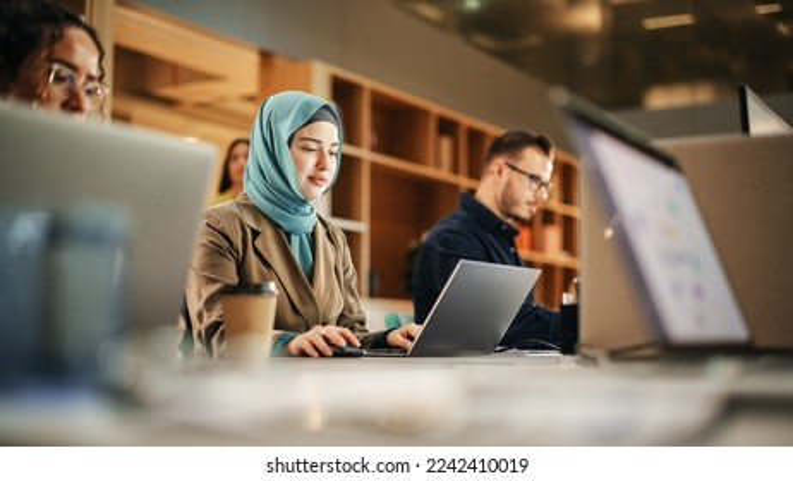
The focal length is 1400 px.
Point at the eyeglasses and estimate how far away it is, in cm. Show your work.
Position in the image: (72, 85)
Edge pixels: (50, 74), (105, 97)
Apparent span = sqrt((105 - 50)^2 + (97 - 74)^2) = 60 px
Actual span ≈ 10.9 cm
Distance = focal length * actual span / apparent span = 1400 * 10.9 / 60 = 254.3 cm
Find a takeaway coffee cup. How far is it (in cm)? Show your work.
Position in the image: (249, 320)
Edge pixels: (244, 361), (253, 284)
Apparent span = sqrt((253 - 244)^2 + (361 - 284)^2) = 78 px
Actual span ≈ 12.2 cm
Distance = focal length * actual span / apparent span = 1400 * 12.2 / 78 = 219.0 cm
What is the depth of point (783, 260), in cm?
222.2
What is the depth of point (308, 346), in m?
2.51
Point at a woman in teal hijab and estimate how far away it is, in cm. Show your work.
Position in the image: (284, 239)
Edge pixels: (280, 95), (287, 353)
Apparent span = sqrt((287 - 280)^2 + (353 - 95)^2) = 258 px
Actual span ≈ 56.2 cm
Distance = focal length * actual span / apparent span = 1400 * 56.2 / 258 = 305.0 cm
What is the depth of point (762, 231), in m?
2.23
